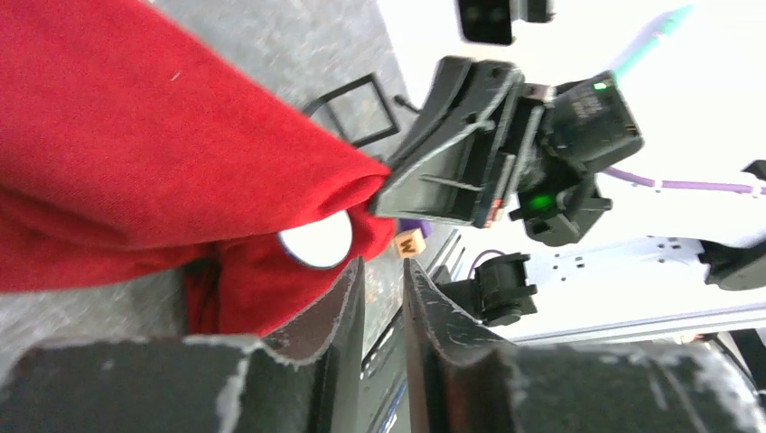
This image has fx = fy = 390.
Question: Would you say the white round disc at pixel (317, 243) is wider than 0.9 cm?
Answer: yes

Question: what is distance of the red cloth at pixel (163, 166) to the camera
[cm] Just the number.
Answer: 17

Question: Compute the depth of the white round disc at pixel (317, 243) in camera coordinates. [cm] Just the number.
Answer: 18

